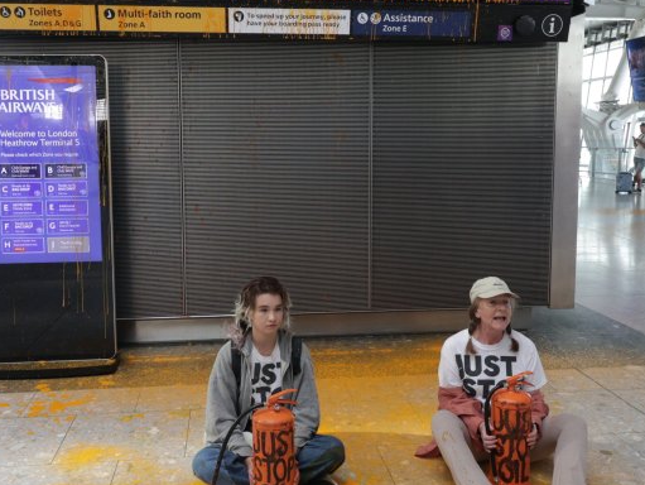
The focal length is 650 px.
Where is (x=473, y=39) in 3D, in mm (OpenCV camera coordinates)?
(1366, -1840, 5790)

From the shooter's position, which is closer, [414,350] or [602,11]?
[414,350]

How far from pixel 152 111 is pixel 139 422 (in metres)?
2.72

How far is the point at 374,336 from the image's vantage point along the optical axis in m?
6.50

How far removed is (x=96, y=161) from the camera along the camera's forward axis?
523 centimetres

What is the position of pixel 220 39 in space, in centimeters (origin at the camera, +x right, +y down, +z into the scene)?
(-92, -182, 564)

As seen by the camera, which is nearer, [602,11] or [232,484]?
[232,484]

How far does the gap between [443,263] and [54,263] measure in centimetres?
353

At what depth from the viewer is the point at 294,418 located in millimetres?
3401

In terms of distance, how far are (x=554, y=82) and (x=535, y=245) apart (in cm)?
157

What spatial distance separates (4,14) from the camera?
198 inches

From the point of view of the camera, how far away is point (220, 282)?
6063mm

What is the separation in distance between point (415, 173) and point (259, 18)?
206cm

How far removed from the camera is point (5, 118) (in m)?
5.00

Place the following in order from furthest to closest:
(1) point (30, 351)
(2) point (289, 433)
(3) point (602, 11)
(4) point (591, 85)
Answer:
(4) point (591, 85) → (3) point (602, 11) → (1) point (30, 351) → (2) point (289, 433)

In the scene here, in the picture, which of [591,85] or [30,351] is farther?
[591,85]

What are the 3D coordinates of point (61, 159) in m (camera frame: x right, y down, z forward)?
(-2.14, -0.68, 5.16)

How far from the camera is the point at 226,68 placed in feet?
19.0

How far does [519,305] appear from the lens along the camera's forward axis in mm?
6635

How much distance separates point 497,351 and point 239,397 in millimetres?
1425

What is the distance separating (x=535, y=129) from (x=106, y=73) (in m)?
4.00

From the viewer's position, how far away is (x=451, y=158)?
20.5ft

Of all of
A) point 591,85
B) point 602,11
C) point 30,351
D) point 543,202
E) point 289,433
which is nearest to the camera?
point 289,433
